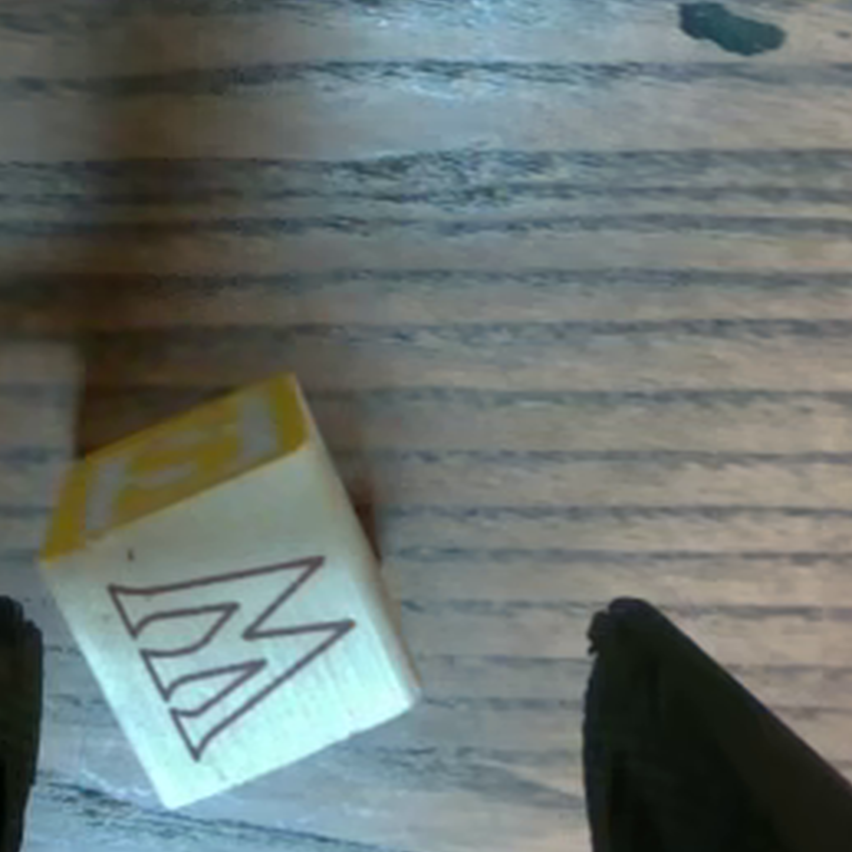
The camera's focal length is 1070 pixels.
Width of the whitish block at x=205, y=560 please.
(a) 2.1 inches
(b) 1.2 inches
b
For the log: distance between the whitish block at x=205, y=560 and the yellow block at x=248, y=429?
0.7 inches
